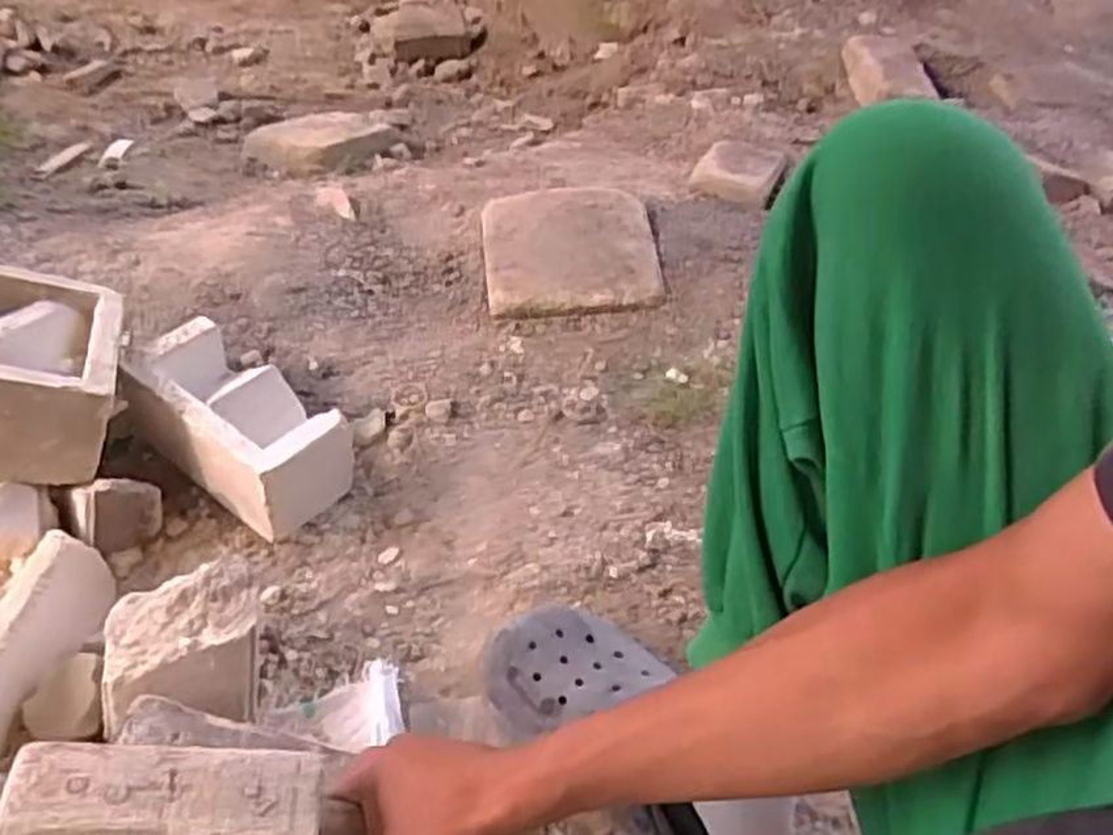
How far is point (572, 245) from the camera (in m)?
1.029
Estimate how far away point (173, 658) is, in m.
0.619
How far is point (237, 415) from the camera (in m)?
0.779
